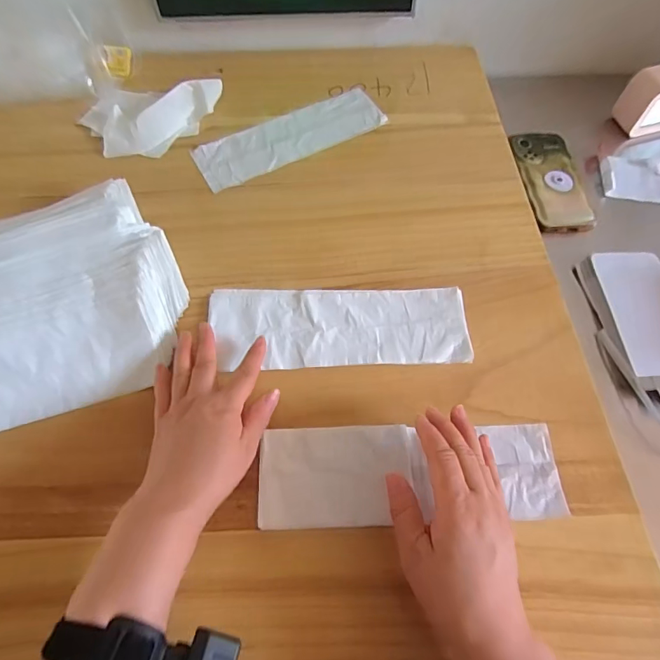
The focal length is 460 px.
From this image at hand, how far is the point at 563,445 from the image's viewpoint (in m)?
0.413

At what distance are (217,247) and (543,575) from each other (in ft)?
1.399

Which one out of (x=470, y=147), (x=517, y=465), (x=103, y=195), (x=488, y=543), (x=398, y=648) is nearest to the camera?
(x=488, y=543)

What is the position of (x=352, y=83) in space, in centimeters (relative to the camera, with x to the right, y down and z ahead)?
(3.1, -33.4, 62.7)

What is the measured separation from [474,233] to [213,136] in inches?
13.27

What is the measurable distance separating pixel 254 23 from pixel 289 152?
0.787ft

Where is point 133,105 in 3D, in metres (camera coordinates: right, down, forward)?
(-0.247, -0.283, 0.583)

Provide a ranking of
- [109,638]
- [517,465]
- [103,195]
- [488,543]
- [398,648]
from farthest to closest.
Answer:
[103,195] > [517,465] > [398,648] > [488,543] > [109,638]

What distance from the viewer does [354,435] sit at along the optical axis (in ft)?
1.319

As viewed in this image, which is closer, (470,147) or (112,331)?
(112,331)

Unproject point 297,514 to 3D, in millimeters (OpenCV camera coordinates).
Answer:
(-26, 150, 376)

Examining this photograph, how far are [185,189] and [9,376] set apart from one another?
0.266m

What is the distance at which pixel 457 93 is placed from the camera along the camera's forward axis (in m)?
0.628

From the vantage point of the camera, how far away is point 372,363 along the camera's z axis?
438 mm

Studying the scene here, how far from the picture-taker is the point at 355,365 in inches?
17.27

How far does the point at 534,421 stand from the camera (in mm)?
419

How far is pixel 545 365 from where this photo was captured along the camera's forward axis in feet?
1.449

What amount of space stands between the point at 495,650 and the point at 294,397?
24.3 cm

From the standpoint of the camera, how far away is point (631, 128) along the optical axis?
651mm

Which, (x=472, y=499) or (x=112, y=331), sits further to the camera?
(x=112, y=331)

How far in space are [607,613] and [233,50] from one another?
757mm

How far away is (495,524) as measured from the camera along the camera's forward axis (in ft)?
1.019

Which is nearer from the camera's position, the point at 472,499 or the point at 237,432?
the point at 472,499
